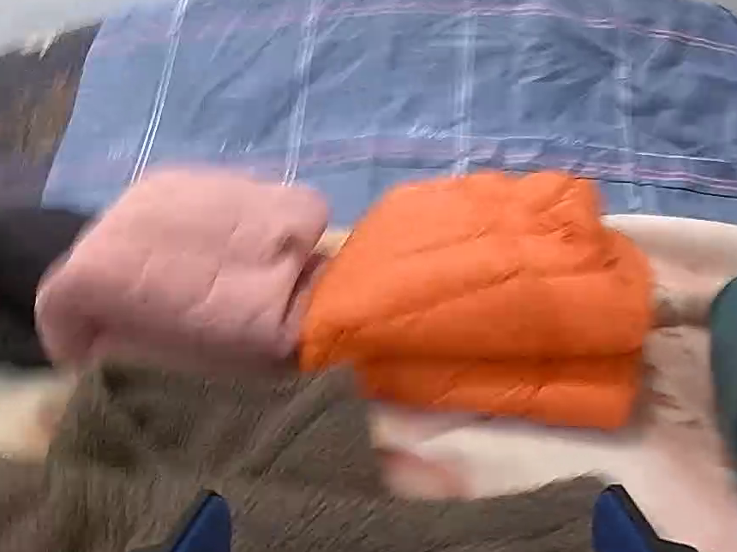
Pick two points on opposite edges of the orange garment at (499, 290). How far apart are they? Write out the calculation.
Real size ≈ 22.9 cm
Edge pixels: (326, 267), (651, 311)
Size in pixels = √((651 − 326)² + (311 − 267)²) = 328 px
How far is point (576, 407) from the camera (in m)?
0.31
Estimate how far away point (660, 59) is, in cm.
82.0
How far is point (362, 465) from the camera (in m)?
0.26
